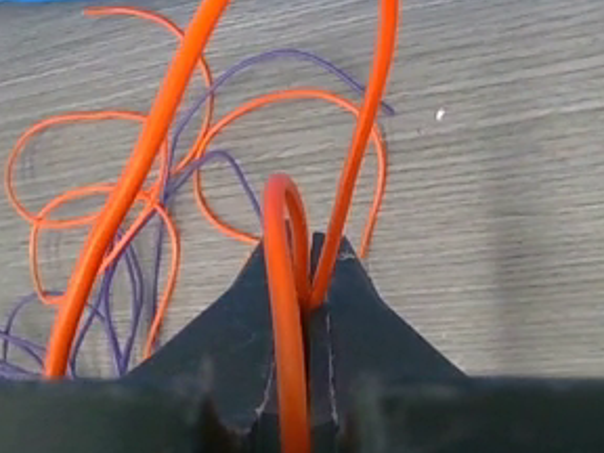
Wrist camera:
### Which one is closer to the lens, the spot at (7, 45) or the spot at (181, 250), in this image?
The spot at (181, 250).

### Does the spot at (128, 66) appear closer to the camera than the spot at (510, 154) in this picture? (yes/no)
No.

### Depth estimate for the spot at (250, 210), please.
30.4cm.

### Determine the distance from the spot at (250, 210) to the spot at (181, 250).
3.3cm.

